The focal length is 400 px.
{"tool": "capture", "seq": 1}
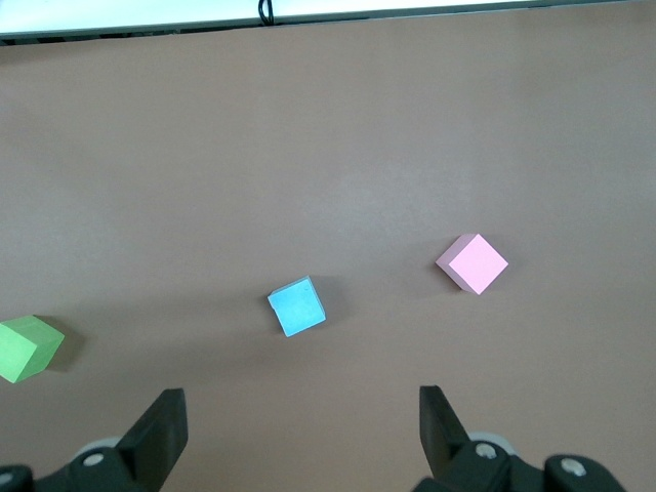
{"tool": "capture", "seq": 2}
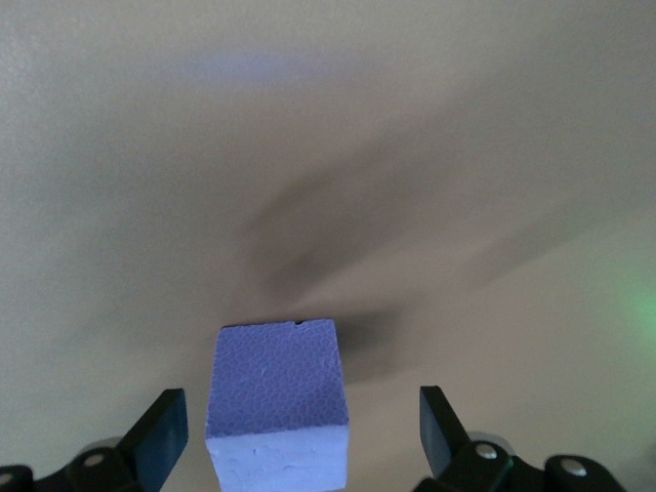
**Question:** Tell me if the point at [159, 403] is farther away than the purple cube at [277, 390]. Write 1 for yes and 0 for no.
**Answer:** 0

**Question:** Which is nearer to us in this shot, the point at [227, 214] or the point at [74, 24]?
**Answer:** The point at [74, 24]

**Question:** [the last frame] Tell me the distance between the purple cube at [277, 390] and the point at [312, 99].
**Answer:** 119mm

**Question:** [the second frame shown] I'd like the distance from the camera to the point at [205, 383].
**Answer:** 225mm

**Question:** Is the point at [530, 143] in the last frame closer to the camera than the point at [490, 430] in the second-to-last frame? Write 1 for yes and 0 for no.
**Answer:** 1

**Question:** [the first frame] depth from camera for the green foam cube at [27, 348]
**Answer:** 527mm

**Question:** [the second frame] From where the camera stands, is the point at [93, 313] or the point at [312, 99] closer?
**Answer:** The point at [312, 99]

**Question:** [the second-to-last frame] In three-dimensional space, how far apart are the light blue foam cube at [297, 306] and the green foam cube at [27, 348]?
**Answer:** 367mm

